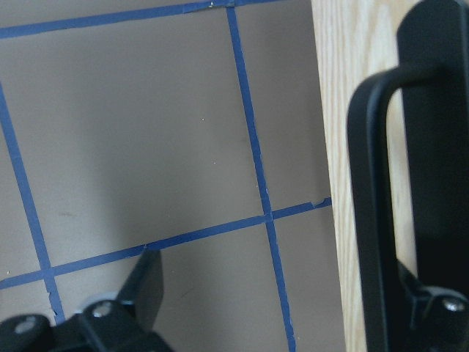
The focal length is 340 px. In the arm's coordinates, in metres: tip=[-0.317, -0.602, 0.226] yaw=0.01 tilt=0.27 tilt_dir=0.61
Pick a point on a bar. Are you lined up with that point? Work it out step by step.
Bar: at (366, 221)
Spot straight below the gripper: (211, 199)
Error right in the image ~ 0.021 m
Error up in the image ~ 0.026 m (as if seen from straight overhead; perspective puts the point's pixel below the landing spot)
Image right, in the arm's axes = (cos(yaw), sin(yaw)) = (cos(0.01), sin(0.01)) = (1.000, 0.010)
Image up, in the arm's axes = (-sin(yaw), cos(yaw)) = (-0.010, 1.000)
Move = error right * image right + error up * image up = 0.021 * (1.000, 0.010) + 0.026 * (-0.010, 1.000) = (0.021, 0.026) m
New position = tip + move = (-0.317, -0.602) + (0.021, 0.026) = (-0.296, -0.576) m
Distance to move = sqrt(0.021**2 + 0.026**2) = 0.033 m
Lined up (within 0.02 m)? 0.033 >= 0.02, so no
